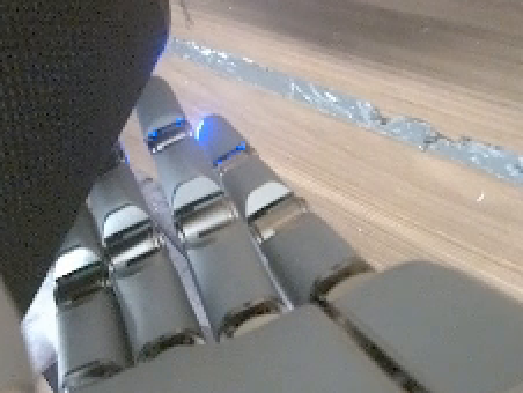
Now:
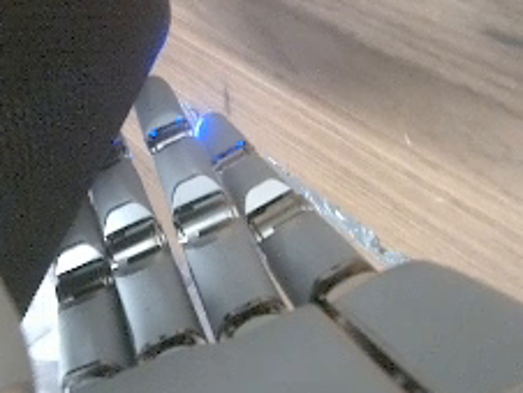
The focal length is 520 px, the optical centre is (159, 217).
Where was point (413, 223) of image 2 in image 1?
[402, 73]
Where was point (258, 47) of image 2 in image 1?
out of view
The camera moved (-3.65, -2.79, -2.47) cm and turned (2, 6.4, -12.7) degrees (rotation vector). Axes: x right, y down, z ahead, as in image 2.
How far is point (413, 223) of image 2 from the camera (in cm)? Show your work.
Same point in image 1: (402, 73)
Lens distortion: small, but non-square pixels can throw off triangulation
Depth ≈ 24.2 cm
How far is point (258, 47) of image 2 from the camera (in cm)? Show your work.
Same point in image 1: out of view, so can't triangulate
Depth ≈ 25.3 cm
